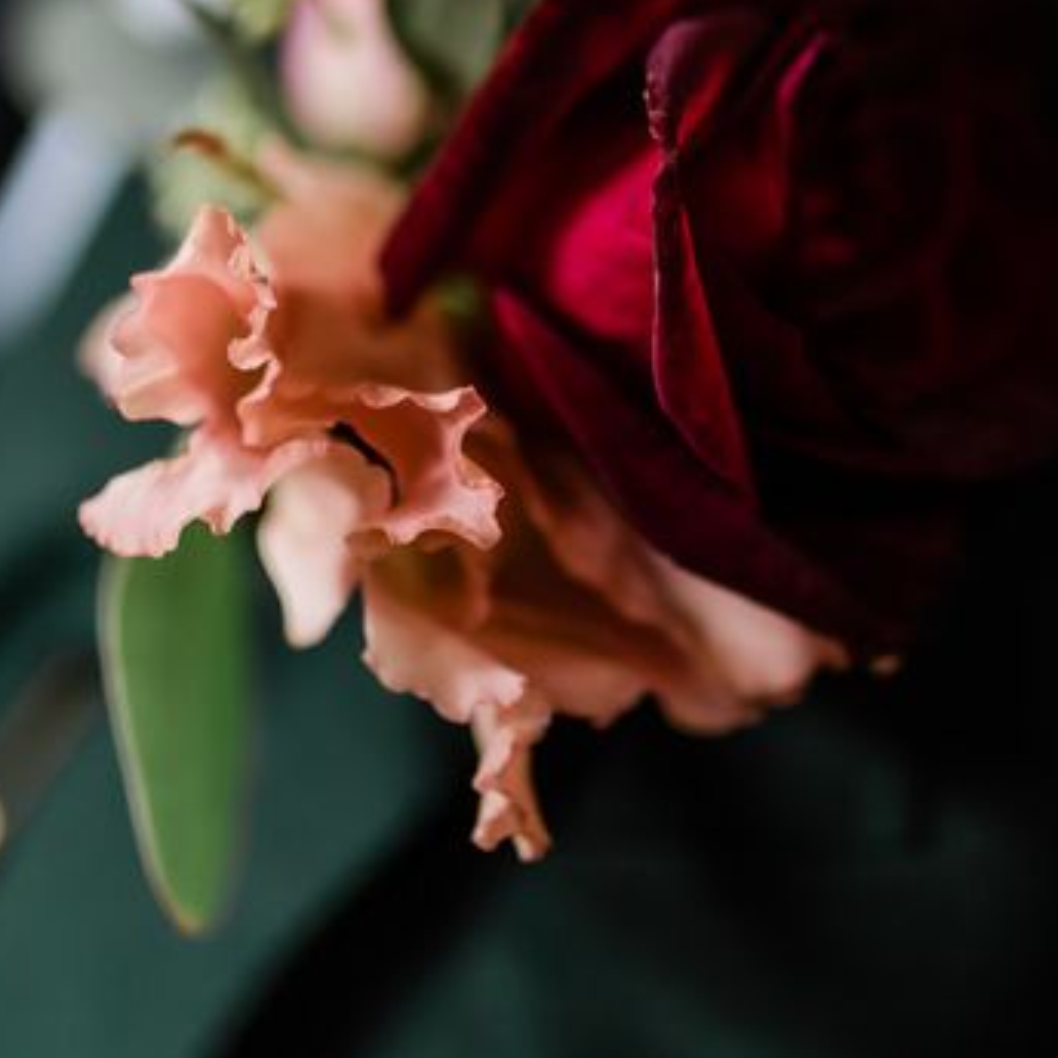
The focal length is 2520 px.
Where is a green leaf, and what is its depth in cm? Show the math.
Location: (179, 715)
Edges: (186, 533), (192, 933)
Apparent size = √((192 − 186)² + (933 − 533)²) = 400 px
Real size ≈ 3.0 cm
Distance = focal length × real size / apparent size = 2520 × 3.0 / 400 = 18.9 cm
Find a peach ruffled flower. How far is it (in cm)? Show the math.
Location: (407, 496)
Edges: (143, 275), (715, 730)
Apparent size = √((715 − 143)² + (730 − 275)²) = 731 px
Real size ≈ 4.7 cm
Distance = focal length × real size / apparent size = 2520 × 4.7 / 731 = 16.2 cm
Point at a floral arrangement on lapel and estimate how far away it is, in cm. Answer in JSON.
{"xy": [570, 262], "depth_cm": 16.9}
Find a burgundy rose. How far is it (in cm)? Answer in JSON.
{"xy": [767, 256], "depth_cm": 16.6}
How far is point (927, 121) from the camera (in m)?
0.176
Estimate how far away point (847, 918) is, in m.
0.221
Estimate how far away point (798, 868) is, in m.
0.222
